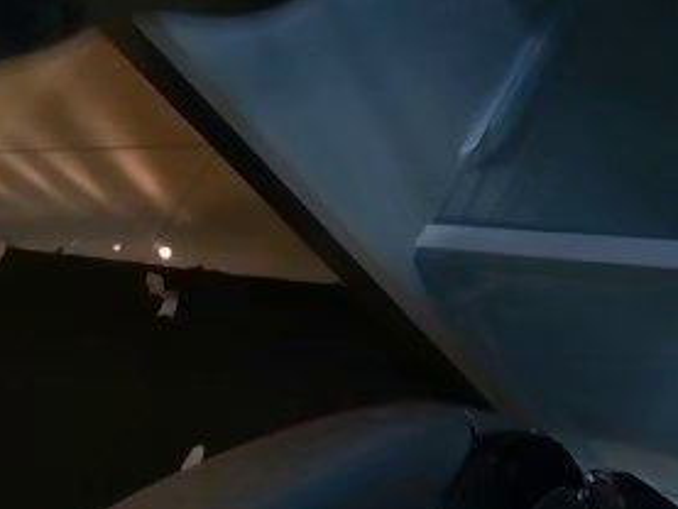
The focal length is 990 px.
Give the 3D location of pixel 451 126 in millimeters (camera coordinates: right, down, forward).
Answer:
(56, -62, 485)

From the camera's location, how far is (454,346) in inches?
21.59

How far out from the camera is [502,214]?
472 millimetres

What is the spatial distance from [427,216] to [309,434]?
142mm

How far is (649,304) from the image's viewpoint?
1.329 feet

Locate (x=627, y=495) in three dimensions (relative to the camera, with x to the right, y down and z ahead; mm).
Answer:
(28, 23, 91)

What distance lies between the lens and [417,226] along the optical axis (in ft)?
1.57

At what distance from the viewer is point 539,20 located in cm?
51.3

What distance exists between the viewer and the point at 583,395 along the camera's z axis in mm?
531

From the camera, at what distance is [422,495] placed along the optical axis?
377 mm

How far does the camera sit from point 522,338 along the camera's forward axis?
0.50 meters

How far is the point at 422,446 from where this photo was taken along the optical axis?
0.40m

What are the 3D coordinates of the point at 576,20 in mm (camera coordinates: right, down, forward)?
(125, -122, 516)
